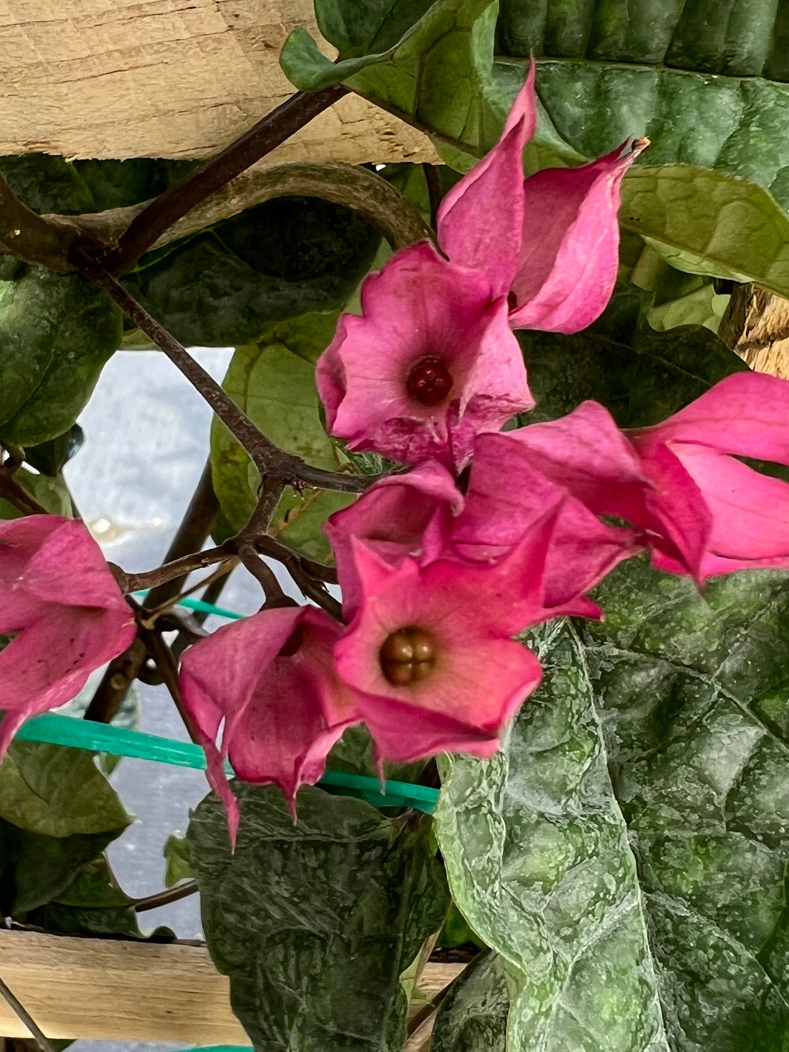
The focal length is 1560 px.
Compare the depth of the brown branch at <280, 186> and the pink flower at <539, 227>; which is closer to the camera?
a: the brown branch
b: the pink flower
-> b: the pink flower
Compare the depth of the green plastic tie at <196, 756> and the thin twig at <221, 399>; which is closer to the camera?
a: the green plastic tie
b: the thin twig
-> b: the thin twig
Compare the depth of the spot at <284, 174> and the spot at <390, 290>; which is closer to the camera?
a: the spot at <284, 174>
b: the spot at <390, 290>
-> b: the spot at <390, 290>
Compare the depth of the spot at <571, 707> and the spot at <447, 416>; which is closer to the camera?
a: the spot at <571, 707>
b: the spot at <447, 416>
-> b: the spot at <447, 416>
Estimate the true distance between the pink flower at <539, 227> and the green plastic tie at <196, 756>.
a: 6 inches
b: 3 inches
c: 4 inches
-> c: 4 inches
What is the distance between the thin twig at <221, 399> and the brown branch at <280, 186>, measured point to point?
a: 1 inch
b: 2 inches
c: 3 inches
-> b: 2 inches
